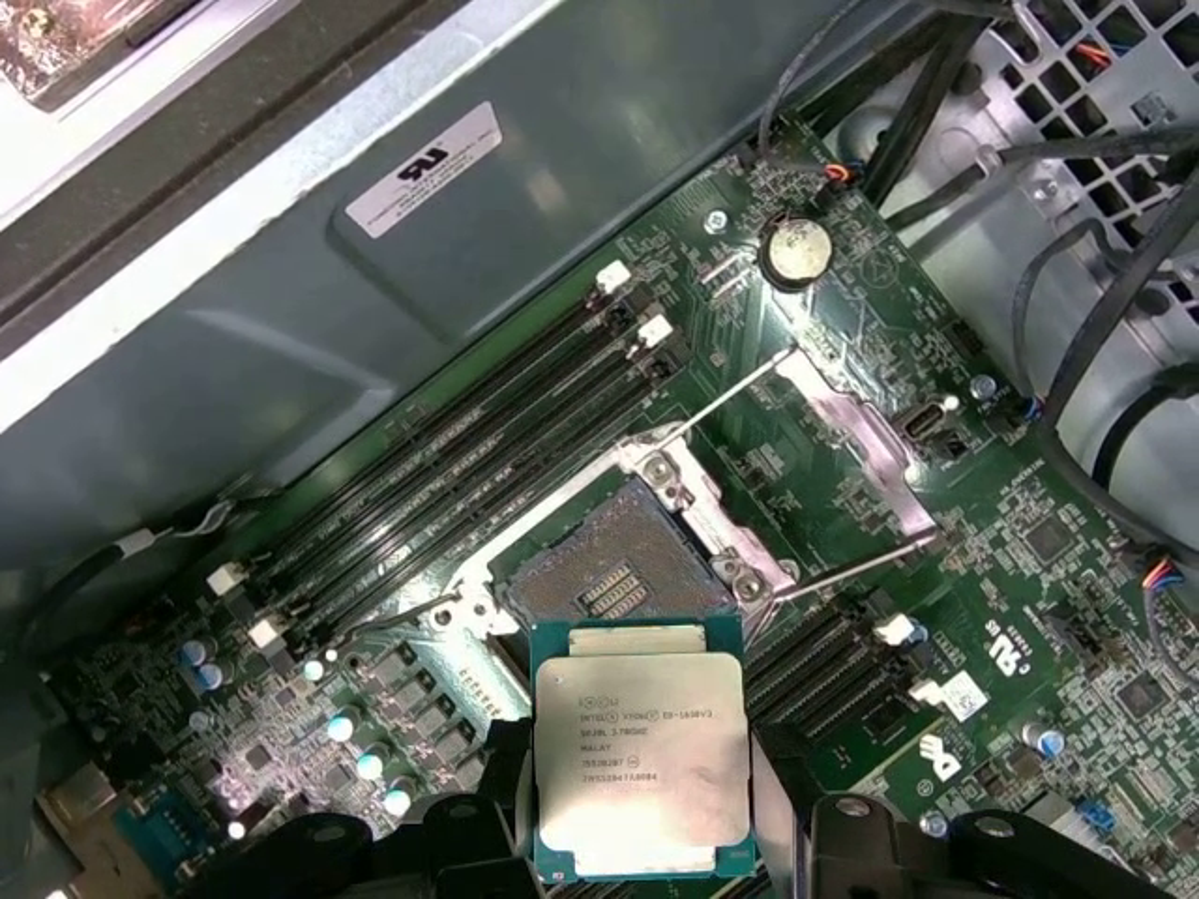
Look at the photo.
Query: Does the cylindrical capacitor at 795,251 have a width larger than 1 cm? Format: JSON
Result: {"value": true}
